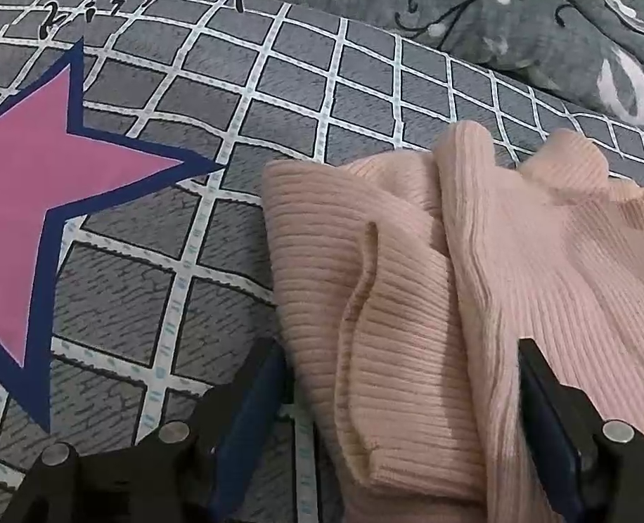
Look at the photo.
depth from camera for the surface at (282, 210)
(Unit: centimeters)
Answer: 13.2
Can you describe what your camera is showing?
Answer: A folded pale pink ribbed garment lies on a grey sheet with white grid lines, with two dark gripper fingers at the bottom and part of a pink star with a navy border at the left.
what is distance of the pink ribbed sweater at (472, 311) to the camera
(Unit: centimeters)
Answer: 10.5
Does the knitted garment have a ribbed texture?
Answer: Yes, ribbed lines run across its fabric.
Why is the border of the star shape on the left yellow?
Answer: The star's border isn't yellow; it is navy blue.
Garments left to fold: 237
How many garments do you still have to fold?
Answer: I still have 237 garments left to fold.
